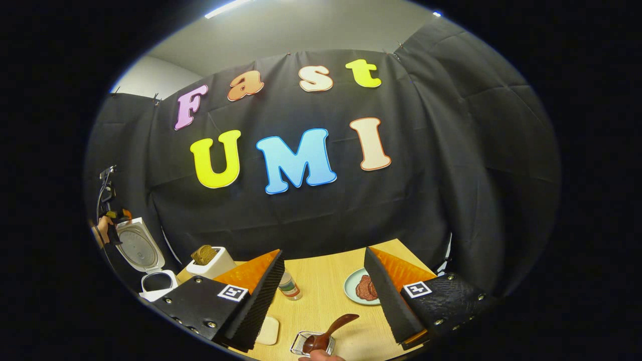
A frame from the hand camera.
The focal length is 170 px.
Prompt: Which one is closer to the lens, the surface at (370, 176) or the small bottle at pixel (288, 286), in this image?
Response: The small bottle at pixel (288, 286)

Prompt: I'd like to know which is nearer the camera: the surface at (261, 167) or the wooden table at pixel (326, 280).
Response: The wooden table at pixel (326, 280)

Prompt: What's nearer the camera in this picture, the surface at (360, 78) or the surface at (231, 274)?
Response: The surface at (231, 274)

Prompt: Depth reading at the surface at (363, 274)?
Response: 18.3 inches

Prompt: How far off is the surface at (387, 198) from whoever took this picture?
Response: 30.5 inches

Prompt: Estimate how far from the lens the surface at (409, 219) is.
Response: 30.6 inches

